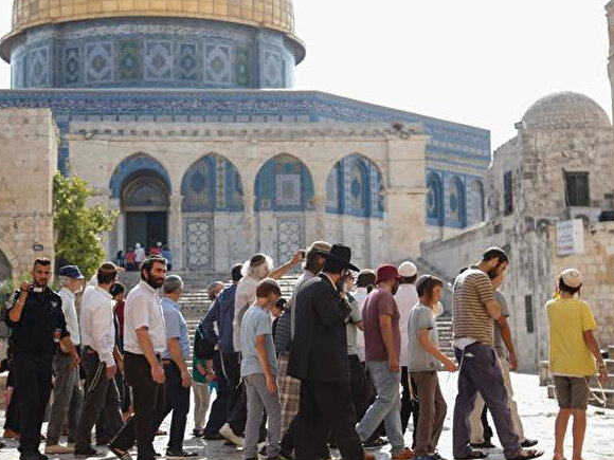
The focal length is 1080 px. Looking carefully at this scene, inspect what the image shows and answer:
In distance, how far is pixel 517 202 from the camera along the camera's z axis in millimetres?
23173

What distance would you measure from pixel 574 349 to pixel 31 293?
3.83m

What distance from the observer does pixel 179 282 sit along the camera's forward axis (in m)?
8.41

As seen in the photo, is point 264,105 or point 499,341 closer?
point 499,341

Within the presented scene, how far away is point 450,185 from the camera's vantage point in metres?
40.7

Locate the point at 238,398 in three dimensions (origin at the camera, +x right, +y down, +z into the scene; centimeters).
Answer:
(-56, 137, 874)

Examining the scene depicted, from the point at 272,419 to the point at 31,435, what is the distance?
1.76 m

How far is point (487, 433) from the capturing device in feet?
27.4

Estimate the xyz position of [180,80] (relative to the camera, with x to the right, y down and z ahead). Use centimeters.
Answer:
(-420, -496, 3568)

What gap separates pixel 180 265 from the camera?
98.4 feet

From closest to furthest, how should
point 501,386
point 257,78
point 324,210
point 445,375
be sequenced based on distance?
point 501,386 → point 445,375 → point 324,210 → point 257,78

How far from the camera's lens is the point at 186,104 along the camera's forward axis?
3422 cm

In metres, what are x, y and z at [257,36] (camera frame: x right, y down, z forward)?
(-1.73, -6.82, 37.87)

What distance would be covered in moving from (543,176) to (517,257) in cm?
240

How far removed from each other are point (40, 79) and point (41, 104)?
2802 millimetres

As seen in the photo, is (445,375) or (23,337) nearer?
(23,337)

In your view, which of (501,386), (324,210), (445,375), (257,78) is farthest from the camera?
(257,78)

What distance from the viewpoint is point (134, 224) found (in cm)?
3264

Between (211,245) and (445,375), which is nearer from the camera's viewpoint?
(445,375)

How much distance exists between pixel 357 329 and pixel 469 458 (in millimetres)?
1339

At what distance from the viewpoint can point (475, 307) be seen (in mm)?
7192

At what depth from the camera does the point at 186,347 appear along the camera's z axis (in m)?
8.83

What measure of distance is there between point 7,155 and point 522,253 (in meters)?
10.7
